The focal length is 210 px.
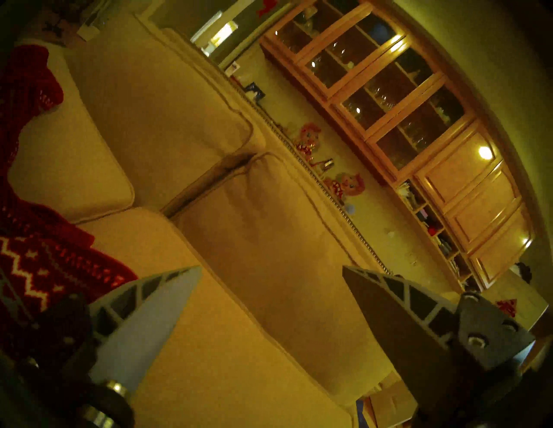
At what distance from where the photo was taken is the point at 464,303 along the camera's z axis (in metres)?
0.05

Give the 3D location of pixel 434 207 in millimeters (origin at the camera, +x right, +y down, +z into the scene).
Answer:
(1298, -37, 1542)

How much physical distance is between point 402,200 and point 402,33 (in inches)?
54.89

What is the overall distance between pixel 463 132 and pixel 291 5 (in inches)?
75.84

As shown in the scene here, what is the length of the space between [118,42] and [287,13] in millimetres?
2021

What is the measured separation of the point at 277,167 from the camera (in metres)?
0.47

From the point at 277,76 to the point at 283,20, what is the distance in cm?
49.2

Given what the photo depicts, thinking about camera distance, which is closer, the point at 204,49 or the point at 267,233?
the point at 267,233

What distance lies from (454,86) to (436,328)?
2.21 metres

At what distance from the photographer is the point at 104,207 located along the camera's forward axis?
288 millimetres

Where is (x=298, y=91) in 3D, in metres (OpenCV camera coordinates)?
(0.248, -1.145, 1.916)

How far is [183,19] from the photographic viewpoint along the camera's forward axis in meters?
2.48

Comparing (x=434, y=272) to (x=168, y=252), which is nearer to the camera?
(x=168, y=252)

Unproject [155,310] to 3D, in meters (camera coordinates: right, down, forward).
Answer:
(-0.044, 0.037, 0.073)

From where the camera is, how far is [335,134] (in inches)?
74.96

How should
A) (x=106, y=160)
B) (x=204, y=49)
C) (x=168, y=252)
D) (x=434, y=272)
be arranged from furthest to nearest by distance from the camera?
(x=434, y=272) → (x=204, y=49) → (x=106, y=160) → (x=168, y=252)

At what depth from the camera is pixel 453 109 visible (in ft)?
4.68

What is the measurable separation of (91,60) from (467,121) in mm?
2289

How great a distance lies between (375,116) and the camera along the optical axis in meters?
1.58

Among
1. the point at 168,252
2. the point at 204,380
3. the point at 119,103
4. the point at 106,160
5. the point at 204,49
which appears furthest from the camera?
the point at 204,49

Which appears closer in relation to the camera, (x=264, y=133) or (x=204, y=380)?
(x=204, y=380)

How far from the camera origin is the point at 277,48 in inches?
64.45

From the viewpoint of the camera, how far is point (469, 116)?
1.38 m
